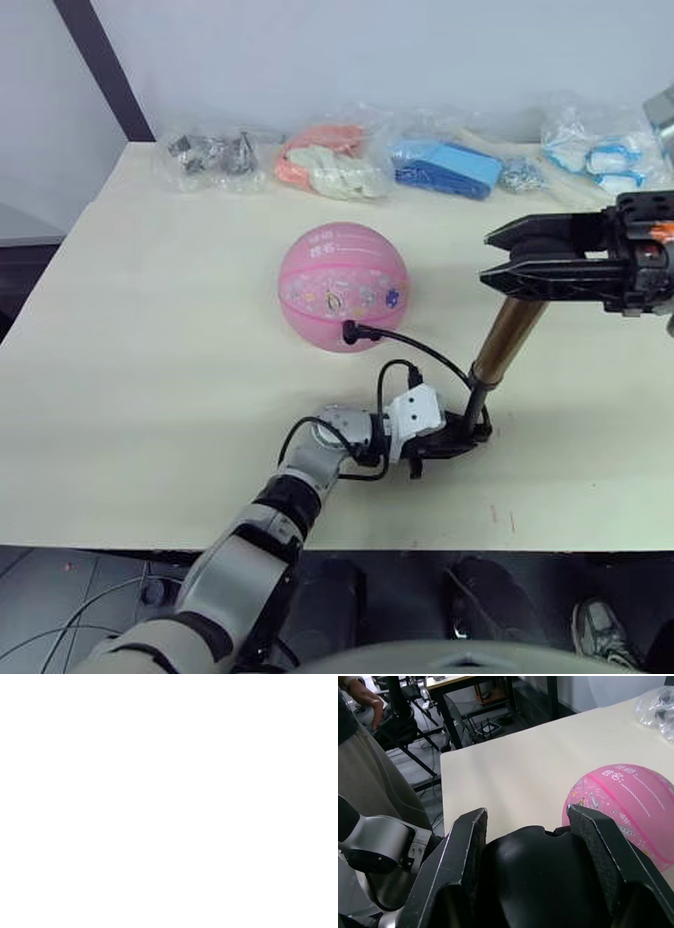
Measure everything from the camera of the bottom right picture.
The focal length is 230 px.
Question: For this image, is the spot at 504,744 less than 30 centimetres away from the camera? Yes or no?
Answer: No.

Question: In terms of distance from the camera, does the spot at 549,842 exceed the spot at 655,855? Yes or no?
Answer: No.

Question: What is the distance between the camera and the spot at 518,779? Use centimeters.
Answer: 60.9

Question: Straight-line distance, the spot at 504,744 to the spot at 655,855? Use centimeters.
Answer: 57.4

